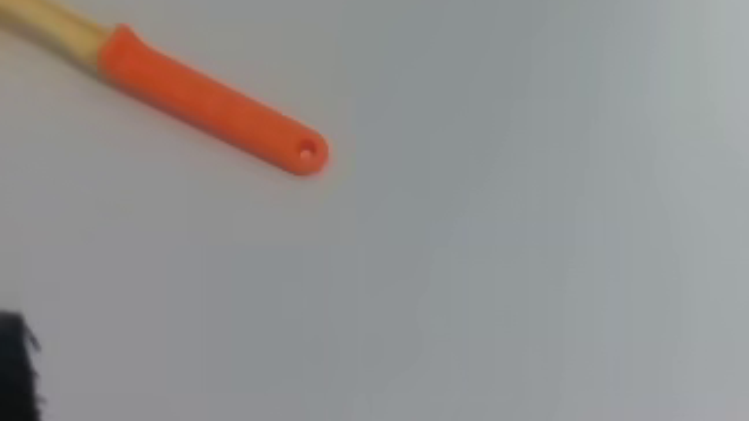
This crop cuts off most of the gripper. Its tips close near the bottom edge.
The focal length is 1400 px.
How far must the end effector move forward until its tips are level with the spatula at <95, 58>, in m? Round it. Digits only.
0.32
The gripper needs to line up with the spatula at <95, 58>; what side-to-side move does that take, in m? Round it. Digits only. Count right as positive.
-0.15
